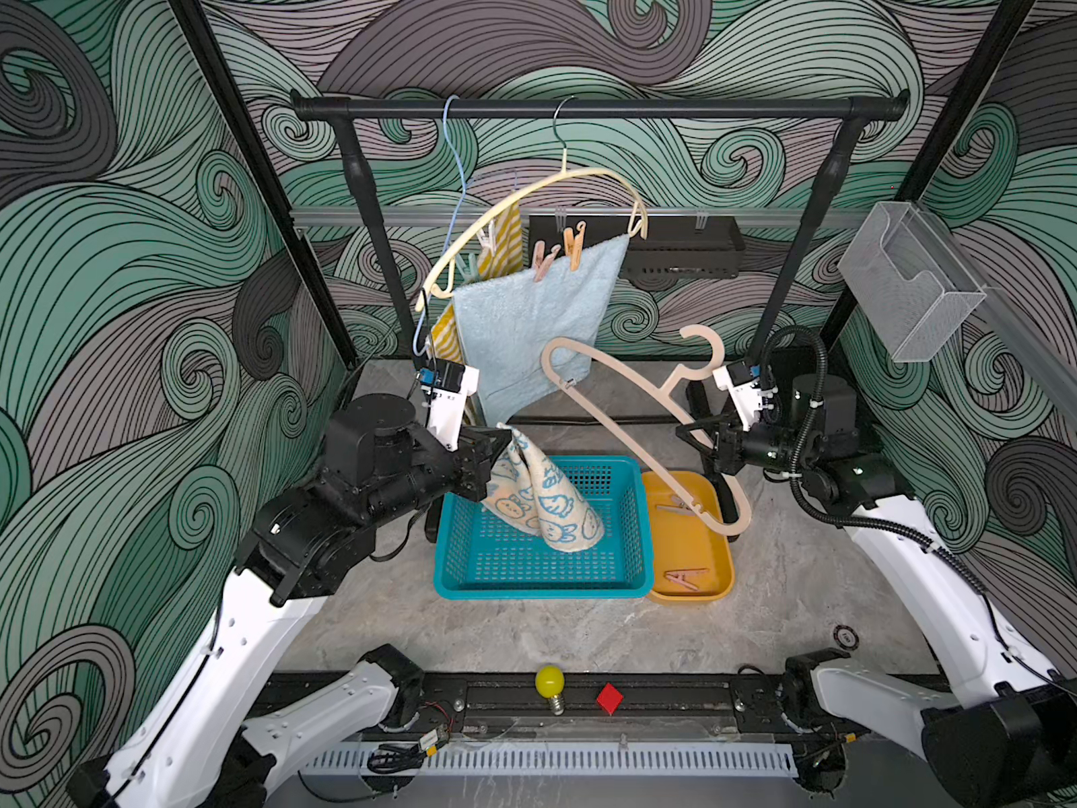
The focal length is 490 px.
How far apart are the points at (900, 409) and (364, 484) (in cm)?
102.2
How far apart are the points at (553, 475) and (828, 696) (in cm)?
44.3
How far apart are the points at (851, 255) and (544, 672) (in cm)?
96.3
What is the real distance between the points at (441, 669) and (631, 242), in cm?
74.0
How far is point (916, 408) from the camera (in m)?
0.94
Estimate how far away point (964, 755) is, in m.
0.41
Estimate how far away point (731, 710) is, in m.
0.75
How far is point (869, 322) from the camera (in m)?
0.90
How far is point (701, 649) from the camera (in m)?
0.81
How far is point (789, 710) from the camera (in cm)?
69.0
